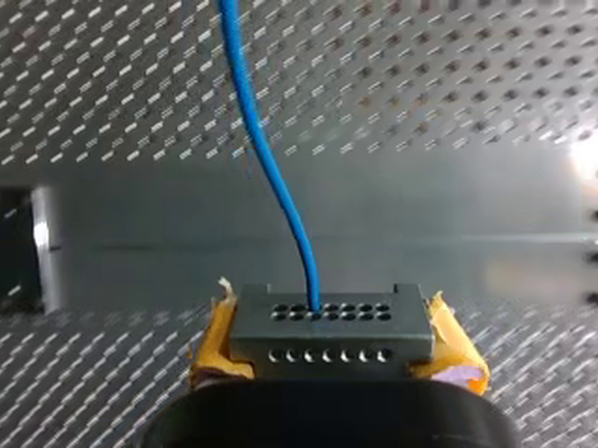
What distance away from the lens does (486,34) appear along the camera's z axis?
1.251 feet

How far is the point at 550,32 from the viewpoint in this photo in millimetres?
375

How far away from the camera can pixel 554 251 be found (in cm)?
39.7

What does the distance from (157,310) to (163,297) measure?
0.47 inches

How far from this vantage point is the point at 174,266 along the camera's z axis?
0.437 metres

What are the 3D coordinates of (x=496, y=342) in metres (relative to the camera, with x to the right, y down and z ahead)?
(0.147, 0.089, 0.413)

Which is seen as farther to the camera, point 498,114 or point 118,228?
point 118,228

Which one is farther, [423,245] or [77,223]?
[77,223]

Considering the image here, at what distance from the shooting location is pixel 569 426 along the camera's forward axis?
16.36 inches

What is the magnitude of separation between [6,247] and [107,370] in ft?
0.406

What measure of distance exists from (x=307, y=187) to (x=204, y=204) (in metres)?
0.079

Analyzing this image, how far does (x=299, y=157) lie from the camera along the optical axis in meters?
0.410

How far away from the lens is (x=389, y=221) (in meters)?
0.409

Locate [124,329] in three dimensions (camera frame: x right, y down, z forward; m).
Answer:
(-0.138, 0.084, 0.450)

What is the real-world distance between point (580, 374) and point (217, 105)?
1.089 ft

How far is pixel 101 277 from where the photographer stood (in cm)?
44.6

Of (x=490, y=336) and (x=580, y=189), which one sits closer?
(x=580, y=189)

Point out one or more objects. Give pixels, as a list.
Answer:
- grey connector (331,310)
